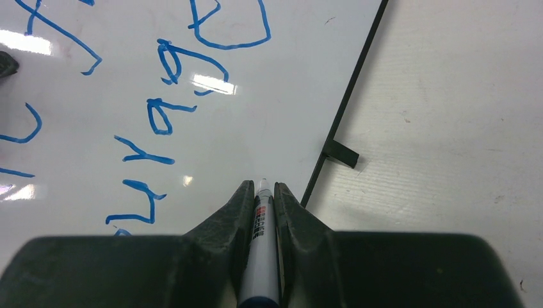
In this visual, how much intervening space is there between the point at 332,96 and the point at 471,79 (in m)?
0.111

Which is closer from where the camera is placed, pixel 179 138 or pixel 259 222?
pixel 259 222

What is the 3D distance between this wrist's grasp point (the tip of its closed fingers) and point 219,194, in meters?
0.081

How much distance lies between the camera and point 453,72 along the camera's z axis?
0.227 m

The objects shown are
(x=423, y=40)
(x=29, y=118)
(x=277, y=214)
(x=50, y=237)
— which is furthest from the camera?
(x=423, y=40)

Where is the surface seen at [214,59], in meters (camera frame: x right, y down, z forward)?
(-0.047, -0.080, 0.238)

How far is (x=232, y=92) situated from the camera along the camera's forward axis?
0.235m

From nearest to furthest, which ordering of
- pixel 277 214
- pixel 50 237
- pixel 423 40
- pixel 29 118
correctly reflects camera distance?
1. pixel 50 237
2. pixel 277 214
3. pixel 29 118
4. pixel 423 40

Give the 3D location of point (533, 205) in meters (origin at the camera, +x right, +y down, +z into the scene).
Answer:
(0.182, 0.035, 0.189)

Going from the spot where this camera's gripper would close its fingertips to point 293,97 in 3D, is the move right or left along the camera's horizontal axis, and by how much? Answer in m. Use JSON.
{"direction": "right", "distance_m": 0.024}

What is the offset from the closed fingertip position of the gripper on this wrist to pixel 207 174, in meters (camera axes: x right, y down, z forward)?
(-0.046, -0.001, 0.072)

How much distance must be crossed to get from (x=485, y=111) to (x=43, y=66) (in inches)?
14.09

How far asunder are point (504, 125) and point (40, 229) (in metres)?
0.360

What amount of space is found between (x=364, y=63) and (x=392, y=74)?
29 millimetres

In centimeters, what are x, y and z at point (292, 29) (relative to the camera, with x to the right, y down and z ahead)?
(2.2, -11.8, 26.3)

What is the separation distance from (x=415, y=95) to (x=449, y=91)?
2.5cm

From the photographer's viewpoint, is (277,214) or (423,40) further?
(423,40)

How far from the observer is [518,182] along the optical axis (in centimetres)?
19.5

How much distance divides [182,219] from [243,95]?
0.368 feet

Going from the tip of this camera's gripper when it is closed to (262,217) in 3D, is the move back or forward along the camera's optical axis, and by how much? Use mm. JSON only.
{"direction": "back", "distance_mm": 42}

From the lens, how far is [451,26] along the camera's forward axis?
0.234 metres

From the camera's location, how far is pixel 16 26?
0.234 meters

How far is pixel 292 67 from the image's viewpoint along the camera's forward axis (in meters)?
0.253

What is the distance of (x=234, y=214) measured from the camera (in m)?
0.096

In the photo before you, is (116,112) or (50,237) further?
(116,112)

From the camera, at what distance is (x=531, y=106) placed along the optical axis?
200 millimetres

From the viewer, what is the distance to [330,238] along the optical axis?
33 mm
